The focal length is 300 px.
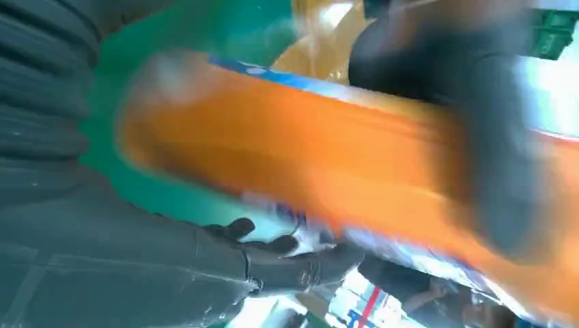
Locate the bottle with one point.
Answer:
(328, 158)

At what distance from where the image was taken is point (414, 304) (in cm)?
225.2
